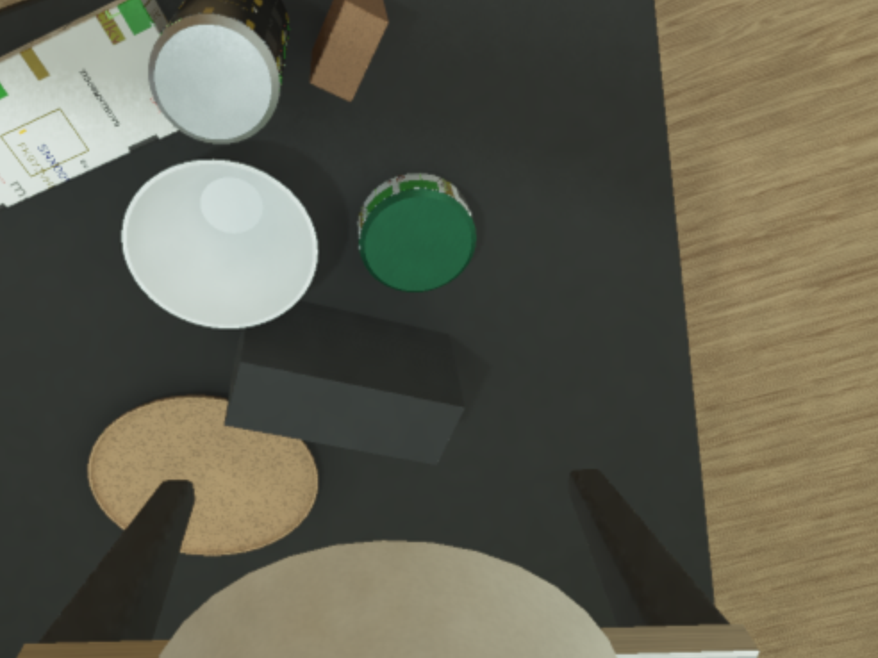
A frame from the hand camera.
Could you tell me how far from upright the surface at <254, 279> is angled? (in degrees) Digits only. 31
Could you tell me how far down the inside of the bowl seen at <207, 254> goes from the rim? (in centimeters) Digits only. 6.5
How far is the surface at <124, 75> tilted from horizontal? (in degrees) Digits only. 0
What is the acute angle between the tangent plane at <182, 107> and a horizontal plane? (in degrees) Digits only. 0
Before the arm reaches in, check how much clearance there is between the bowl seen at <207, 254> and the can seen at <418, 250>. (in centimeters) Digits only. 4.3
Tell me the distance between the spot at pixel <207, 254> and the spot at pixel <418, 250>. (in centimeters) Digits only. 15.3
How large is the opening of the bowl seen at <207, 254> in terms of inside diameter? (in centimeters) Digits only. 12.1
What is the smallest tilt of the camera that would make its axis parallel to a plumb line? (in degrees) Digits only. 36
